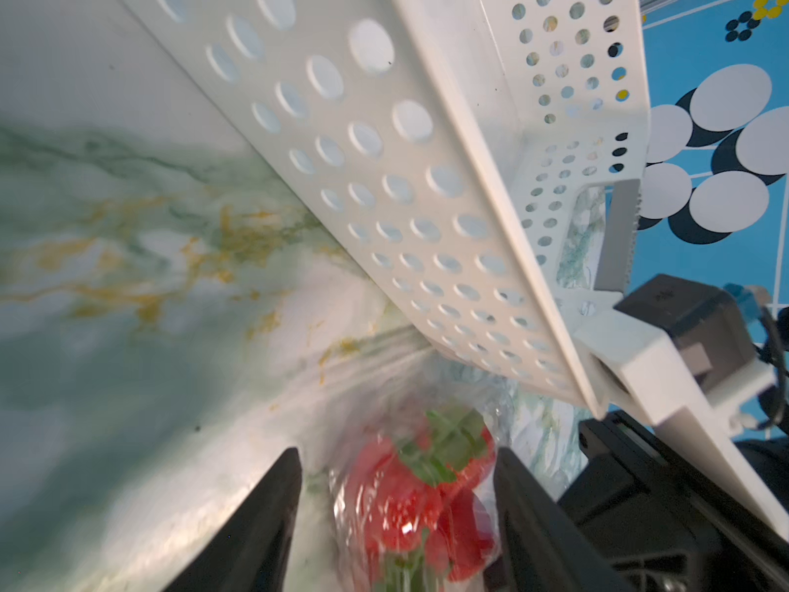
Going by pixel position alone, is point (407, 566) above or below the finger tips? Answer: Below
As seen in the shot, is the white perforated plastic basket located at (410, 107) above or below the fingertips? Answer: Above
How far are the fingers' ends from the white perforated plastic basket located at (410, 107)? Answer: About 88 mm
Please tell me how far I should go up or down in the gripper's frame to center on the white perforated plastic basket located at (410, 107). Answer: 87 mm up
